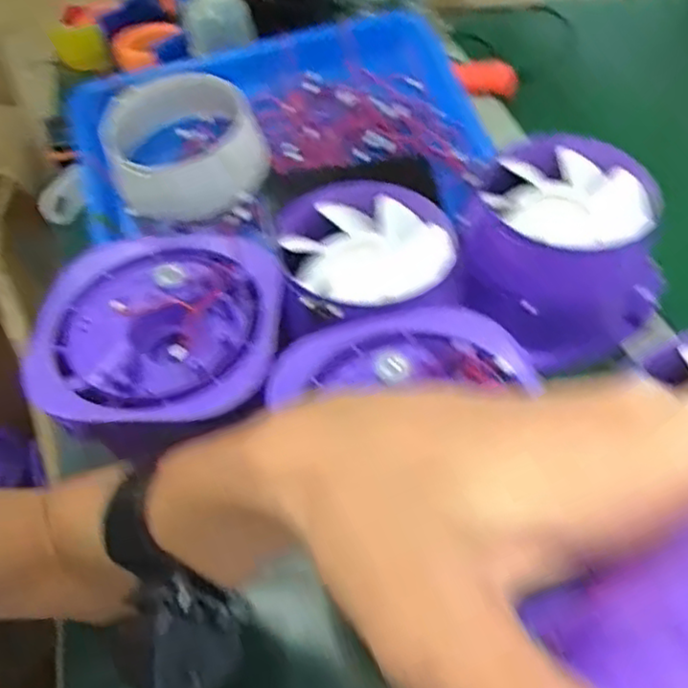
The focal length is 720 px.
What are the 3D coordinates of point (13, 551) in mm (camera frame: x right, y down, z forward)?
(-152, 96, 331)

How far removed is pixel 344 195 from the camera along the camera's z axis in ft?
1.612

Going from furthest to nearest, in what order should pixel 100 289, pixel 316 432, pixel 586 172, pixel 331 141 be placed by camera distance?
pixel 331 141 > pixel 586 172 > pixel 100 289 > pixel 316 432

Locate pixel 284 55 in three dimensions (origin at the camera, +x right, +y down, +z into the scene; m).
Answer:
(-0.056, -0.268, 0.666)

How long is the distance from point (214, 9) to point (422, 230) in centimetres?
41.9

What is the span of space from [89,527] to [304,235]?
9.80 inches

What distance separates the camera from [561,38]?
698mm

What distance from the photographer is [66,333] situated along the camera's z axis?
427mm

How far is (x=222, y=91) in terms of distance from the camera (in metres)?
0.623

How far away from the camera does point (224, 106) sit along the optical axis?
0.635 metres

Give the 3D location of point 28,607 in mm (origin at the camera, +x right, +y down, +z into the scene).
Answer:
(-148, 123, 336)

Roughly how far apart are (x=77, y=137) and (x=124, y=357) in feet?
1.084

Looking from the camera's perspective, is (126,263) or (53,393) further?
(126,263)

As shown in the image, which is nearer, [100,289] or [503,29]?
[100,289]

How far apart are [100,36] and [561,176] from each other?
489mm

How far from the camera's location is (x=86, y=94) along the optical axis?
2.126 feet

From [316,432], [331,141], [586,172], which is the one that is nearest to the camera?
[316,432]

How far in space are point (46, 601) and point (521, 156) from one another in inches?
15.51

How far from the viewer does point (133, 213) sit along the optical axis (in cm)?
59.8

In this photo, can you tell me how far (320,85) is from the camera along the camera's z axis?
69.7 centimetres

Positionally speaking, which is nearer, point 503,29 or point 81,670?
point 81,670

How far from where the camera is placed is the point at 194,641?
250mm

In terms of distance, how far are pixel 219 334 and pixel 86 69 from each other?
0.466 metres
